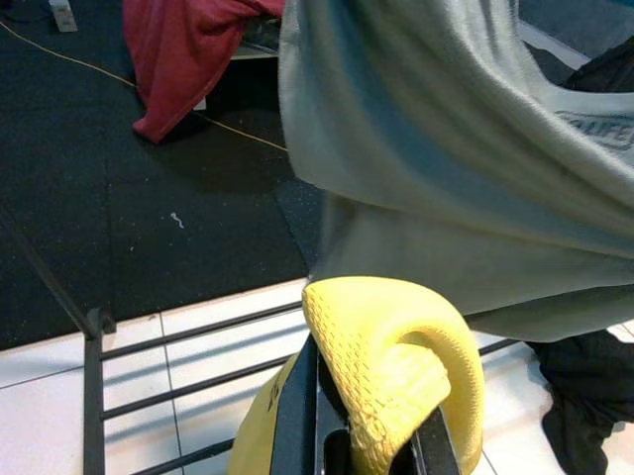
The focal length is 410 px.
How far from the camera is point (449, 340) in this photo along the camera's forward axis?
0.080 m

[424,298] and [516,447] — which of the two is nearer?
[424,298]

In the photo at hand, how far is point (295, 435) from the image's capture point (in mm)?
67

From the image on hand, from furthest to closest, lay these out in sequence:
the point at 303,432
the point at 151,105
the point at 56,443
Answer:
the point at 151,105 > the point at 56,443 > the point at 303,432

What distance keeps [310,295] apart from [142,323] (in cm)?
90.5

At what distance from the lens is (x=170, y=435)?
75.5cm

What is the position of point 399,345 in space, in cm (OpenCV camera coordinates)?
(1.5, 2.0, 7.5)

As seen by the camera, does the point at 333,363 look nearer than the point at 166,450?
Yes

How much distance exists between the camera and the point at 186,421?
0.775 m

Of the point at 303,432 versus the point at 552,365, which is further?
the point at 552,365

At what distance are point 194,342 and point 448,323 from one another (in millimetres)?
872

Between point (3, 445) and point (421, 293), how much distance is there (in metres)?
0.925

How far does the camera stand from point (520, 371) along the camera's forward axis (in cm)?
93.1

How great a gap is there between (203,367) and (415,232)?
2.463 feet

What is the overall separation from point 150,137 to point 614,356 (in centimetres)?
136.3

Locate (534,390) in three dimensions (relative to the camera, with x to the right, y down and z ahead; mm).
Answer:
(482, 346, 905)

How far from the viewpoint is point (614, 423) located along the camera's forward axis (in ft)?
2.706

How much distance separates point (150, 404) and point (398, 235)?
0.653m

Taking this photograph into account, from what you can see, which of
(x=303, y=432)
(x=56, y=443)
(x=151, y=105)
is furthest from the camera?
(x=151, y=105)

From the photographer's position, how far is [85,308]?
880 mm

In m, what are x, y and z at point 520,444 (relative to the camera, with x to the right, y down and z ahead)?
(0.409, 0.425, 0.820)

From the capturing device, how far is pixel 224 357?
85.9 cm

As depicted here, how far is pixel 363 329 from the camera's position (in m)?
0.074
